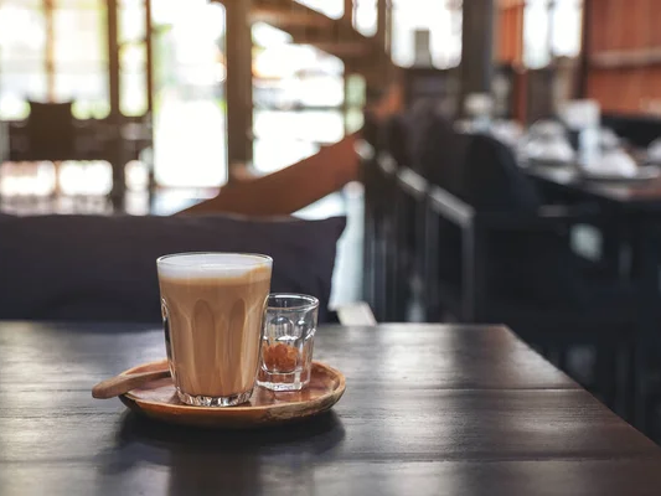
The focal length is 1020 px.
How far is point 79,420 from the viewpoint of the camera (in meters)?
0.92

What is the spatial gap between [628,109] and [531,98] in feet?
5.88

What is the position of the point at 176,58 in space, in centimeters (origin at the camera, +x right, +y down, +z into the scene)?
(-171, -211, 1136)

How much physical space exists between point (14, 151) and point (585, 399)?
293 inches

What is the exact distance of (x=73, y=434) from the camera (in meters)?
0.88

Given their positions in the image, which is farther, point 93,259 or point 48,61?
point 48,61

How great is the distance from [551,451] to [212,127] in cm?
1095

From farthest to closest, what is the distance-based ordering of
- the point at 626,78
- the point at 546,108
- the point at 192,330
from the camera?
the point at 626,78
the point at 546,108
the point at 192,330

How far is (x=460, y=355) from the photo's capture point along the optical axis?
1.21 meters

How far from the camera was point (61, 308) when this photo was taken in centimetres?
162

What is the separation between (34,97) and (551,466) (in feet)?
35.6

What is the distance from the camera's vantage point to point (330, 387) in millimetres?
1006

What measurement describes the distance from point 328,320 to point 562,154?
233 centimetres

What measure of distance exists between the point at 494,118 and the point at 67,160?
3322 millimetres

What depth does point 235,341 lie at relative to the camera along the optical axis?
93cm

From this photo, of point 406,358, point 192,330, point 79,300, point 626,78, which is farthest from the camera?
point 626,78

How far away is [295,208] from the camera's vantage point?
6892 millimetres

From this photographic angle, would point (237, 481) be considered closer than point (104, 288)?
Yes

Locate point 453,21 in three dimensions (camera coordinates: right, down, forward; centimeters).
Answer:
(146, -269, 1210)

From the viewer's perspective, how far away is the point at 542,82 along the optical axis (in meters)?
7.71

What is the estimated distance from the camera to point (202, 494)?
75 centimetres

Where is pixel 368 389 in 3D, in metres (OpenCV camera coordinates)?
(0.04, 0.15, 1.05)

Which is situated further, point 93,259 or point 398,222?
point 398,222
